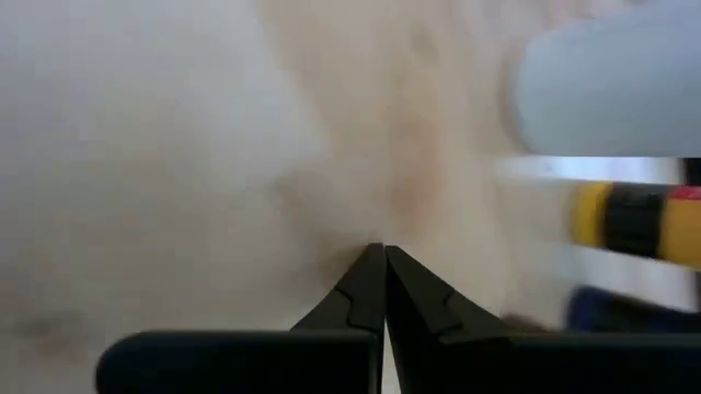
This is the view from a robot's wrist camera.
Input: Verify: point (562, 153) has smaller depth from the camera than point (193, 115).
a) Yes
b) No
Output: b
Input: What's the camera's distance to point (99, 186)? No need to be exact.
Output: 3 inches
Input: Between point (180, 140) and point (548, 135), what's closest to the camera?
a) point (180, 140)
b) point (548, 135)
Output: a
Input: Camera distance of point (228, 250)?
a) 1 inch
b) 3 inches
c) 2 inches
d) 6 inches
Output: b
